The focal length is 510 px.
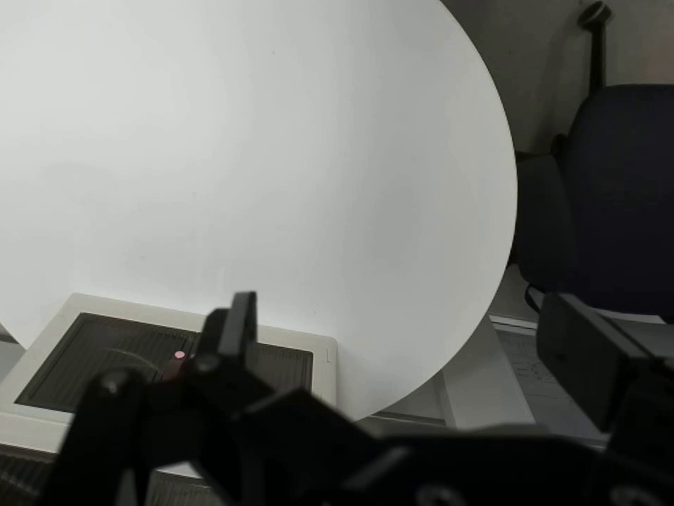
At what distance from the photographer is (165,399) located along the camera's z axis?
0.356 feet

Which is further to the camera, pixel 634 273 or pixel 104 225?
pixel 634 273

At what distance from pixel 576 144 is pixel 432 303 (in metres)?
0.520

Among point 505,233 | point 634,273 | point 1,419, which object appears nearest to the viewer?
point 1,419

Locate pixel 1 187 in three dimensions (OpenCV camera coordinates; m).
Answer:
(-0.535, -0.105, 0.785)

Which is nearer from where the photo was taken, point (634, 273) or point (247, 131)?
point (247, 131)

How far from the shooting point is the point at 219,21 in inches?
26.24

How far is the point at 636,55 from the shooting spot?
4.366 feet

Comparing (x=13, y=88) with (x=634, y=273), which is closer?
(x=13, y=88)

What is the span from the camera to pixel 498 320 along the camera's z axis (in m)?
1.301

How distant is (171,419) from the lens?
0.349 feet

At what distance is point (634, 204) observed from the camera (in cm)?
108.4

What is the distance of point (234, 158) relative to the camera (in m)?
0.756

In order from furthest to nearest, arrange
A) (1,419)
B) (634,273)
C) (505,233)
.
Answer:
(634,273) → (505,233) → (1,419)

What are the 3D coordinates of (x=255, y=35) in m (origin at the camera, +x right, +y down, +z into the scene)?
(-0.108, -0.287, 0.674)

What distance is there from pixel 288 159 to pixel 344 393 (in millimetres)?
473

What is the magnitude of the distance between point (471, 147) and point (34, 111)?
0.637 metres

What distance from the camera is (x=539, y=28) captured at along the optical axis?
51.82 inches

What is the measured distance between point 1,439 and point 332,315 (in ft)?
1.681

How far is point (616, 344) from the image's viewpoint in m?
0.132

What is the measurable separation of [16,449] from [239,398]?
0.658 metres

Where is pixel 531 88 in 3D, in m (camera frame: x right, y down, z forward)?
(0.509, -0.432, 1.398)

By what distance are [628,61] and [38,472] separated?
150.5 cm
